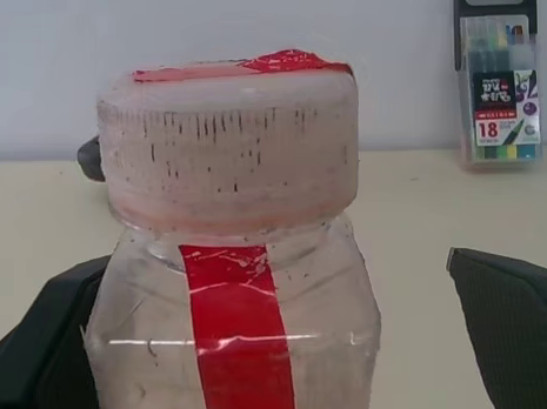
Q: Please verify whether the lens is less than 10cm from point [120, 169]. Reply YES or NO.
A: YES.
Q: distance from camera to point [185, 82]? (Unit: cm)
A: 6.1cm.
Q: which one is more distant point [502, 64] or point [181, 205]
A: Point [502, 64].
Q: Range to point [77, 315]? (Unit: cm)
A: 7.0cm.
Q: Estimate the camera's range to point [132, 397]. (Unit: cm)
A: 6.6cm.
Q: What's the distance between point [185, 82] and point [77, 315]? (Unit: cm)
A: 3.9cm.
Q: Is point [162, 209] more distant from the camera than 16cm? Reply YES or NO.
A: NO.
